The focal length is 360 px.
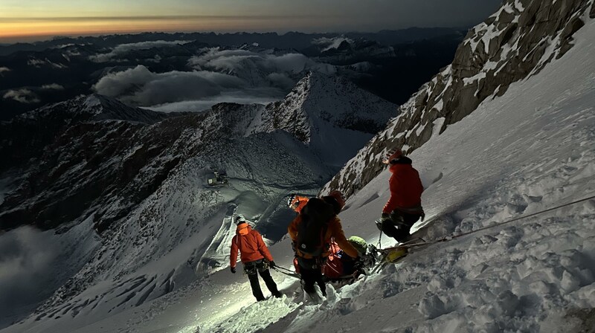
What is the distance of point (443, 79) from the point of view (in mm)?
21906

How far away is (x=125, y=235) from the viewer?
53.7 metres

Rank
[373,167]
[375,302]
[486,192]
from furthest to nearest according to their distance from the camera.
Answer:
[373,167] > [486,192] > [375,302]

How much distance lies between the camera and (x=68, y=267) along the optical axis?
78.8 m

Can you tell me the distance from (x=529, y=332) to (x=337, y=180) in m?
27.2

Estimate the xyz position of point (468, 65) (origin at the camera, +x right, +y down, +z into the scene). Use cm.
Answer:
(937, -553, 1950)

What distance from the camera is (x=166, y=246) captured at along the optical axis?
40719 millimetres

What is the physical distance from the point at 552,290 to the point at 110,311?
28778 millimetres

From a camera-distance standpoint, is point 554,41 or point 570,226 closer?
point 570,226

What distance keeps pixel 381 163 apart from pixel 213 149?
3506 cm

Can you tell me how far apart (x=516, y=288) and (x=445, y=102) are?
17919mm

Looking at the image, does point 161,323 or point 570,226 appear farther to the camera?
point 161,323

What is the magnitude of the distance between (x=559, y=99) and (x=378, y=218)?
5417 millimetres

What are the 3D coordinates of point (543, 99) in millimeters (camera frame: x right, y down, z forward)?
(6438, -1743, 9305)

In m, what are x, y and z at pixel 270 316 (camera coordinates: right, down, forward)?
(-0.52, 2.88, 6.82)

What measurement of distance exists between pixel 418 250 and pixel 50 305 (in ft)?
190

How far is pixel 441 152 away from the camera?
13516 millimetres

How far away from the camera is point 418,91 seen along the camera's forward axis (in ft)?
92.2

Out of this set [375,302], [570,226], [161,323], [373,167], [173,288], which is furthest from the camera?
[173,288]

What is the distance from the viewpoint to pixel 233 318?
7.52m

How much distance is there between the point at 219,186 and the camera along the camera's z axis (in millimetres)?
45156

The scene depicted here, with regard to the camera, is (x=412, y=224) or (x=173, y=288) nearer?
(x=412, y=224)

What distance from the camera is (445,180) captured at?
878cm
